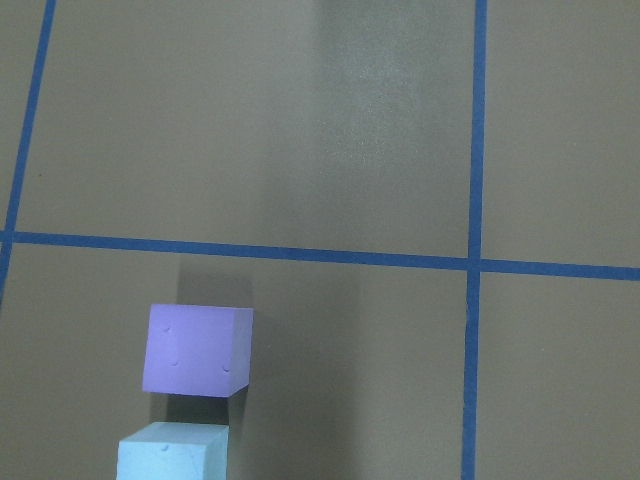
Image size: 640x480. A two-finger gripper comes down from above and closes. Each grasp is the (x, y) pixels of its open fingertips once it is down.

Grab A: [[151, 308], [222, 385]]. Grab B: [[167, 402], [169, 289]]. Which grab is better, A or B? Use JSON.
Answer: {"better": "B", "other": "finger_hits_object"}

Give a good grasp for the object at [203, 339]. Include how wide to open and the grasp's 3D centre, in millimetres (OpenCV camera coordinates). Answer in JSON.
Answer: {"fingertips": [[172, 297], [245, 391]], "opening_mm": 90, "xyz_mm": [-84, 79, 346]}

